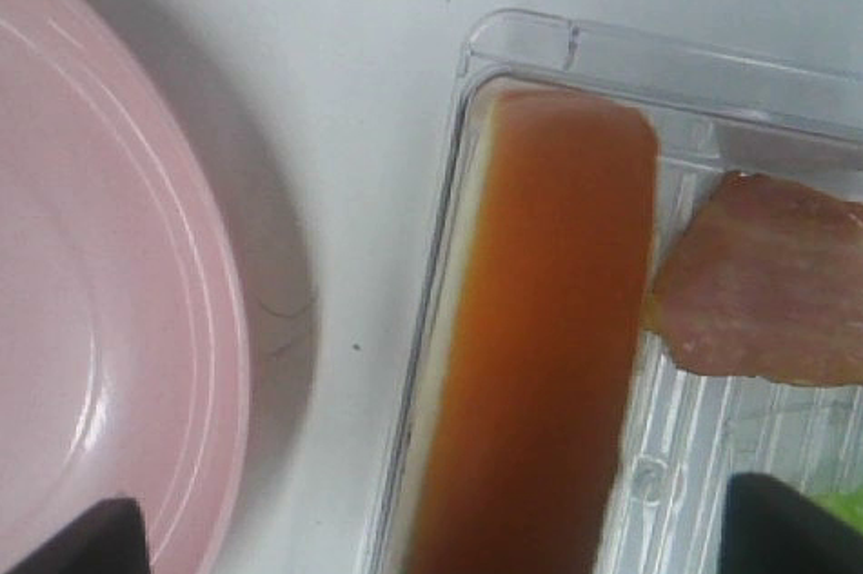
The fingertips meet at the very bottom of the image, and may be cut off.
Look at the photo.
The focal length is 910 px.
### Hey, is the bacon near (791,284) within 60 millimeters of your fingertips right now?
no

